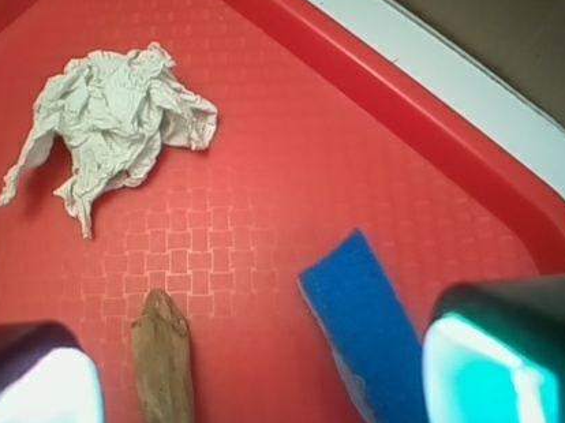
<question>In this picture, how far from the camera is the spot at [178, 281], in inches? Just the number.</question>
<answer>7.0</answer>
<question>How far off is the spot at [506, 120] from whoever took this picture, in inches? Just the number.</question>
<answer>8.1</answer>
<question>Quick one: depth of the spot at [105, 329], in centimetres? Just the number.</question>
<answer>17.2</answer>
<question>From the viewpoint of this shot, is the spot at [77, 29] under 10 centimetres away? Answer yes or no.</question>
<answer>No.</answer>
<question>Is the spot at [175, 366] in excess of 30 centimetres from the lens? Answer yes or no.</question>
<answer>No.</answer>
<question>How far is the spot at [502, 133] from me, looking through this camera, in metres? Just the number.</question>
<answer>0.203</answer>
